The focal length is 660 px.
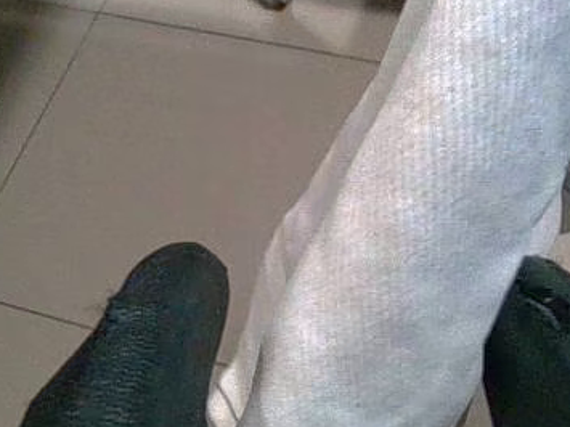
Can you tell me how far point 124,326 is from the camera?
0.075m

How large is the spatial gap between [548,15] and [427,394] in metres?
0.045

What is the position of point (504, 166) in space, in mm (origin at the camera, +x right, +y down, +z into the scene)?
(24, -5, 71)

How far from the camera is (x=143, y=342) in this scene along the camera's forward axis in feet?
0.239

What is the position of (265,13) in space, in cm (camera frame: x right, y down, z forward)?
(-3.5, -34.5, 113.2)

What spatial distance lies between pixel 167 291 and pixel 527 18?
5.4 centimetres

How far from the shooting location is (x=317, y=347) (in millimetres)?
76

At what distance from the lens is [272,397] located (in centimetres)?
7.8

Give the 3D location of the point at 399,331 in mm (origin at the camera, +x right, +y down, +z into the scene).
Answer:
(13, 14, 74)

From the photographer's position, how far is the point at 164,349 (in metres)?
0.073

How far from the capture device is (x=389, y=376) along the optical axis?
7.6cm

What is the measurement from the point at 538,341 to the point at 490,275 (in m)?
0.010

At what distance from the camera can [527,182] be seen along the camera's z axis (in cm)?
7.3

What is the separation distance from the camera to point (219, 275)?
0.101 metres

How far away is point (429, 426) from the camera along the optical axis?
0.262 ft

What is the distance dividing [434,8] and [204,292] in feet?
0.157

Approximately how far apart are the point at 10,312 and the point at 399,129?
97.7cm
